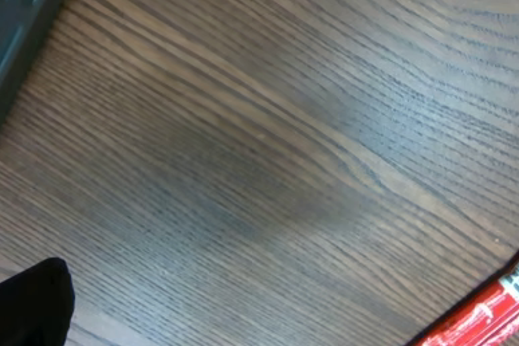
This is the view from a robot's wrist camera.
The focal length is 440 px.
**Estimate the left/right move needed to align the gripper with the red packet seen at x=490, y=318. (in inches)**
Right by 4.3 inches

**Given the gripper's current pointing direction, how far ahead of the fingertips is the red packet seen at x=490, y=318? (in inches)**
4.0 inches

